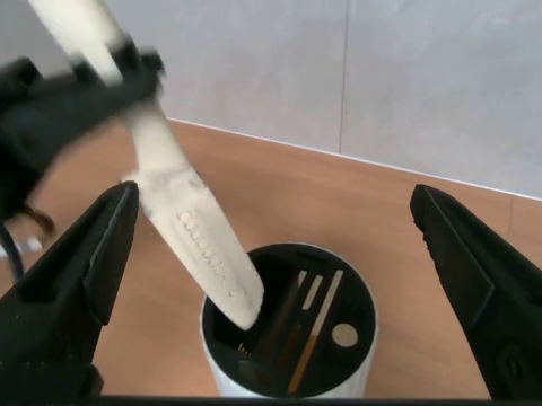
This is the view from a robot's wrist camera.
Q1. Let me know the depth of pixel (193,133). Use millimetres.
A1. Its depth is about 934 millimetres.

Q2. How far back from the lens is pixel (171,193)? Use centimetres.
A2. The depth is 22 centimetres.

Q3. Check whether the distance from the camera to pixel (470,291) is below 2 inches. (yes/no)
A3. No

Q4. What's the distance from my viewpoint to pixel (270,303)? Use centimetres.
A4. 32 centimetres.

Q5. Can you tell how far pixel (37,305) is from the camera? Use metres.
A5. Looks like 0.07 metres.

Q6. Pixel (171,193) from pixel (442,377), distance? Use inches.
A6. Close to 16 inches.

